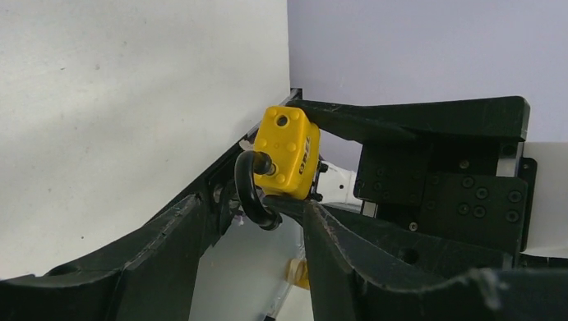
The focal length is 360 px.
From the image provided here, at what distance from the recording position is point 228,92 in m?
0.562

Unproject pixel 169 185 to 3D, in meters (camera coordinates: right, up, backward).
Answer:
(-0.151, -0.034, -0.462)

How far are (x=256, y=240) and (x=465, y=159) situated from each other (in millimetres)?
605

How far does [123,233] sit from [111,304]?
373 mm

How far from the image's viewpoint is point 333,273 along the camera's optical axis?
81 millimetres

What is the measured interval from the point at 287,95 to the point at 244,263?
376mm

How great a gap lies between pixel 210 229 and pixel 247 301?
287 millimetres

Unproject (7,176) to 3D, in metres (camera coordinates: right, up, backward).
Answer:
(-0.220, -0.012, -0.268)

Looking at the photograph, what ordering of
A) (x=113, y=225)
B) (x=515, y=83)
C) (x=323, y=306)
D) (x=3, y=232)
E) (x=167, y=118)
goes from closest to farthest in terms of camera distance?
(x=323, y=306)
(x=3, y=232)
(x=113, y=225)
(x=167, y=118)
(x=515, y=83)

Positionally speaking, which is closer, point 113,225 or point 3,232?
point 3,232

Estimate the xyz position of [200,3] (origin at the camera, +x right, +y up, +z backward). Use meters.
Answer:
(-0.110, 0.205, -0.460)

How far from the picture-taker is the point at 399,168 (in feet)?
0.754

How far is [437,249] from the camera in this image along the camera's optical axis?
181 millimetres

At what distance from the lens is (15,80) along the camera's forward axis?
0.263 m

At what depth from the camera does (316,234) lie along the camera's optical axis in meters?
0.110

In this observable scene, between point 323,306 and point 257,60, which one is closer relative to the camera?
point 323,306

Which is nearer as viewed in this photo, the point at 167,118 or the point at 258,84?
the point at 167,118

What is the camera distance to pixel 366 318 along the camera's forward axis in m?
0.058

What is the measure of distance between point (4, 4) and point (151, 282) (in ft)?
0.919

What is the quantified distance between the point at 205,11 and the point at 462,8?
0.469 meters

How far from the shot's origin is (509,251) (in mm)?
178

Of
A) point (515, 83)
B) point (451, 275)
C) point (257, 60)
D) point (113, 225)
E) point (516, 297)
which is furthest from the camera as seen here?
point (515, 83)

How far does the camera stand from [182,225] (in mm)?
110
